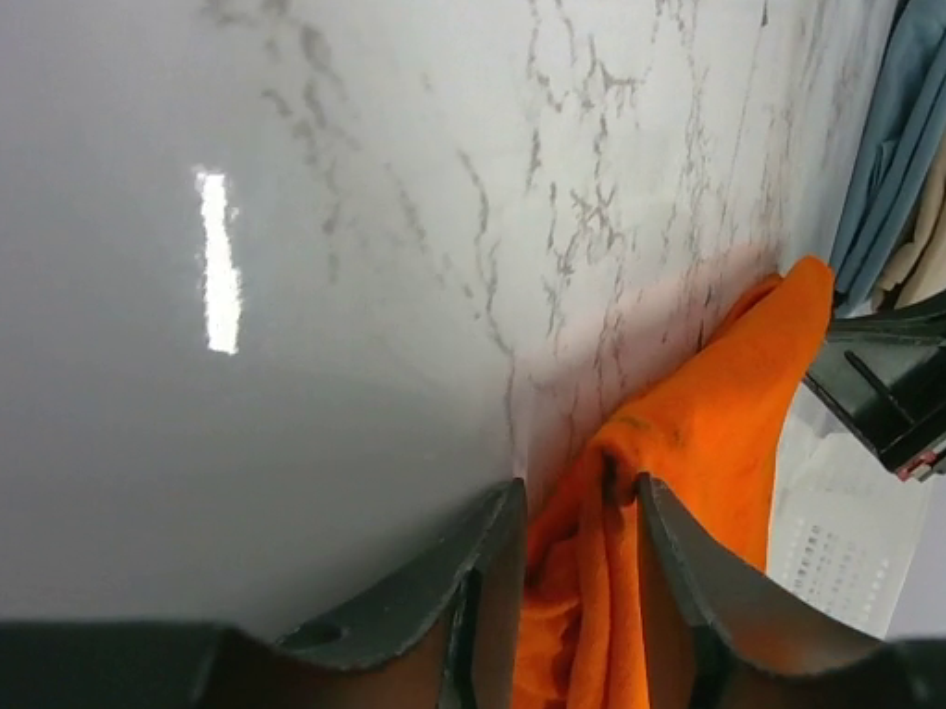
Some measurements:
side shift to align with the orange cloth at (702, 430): right by 3.3cm
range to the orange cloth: 18.9cm
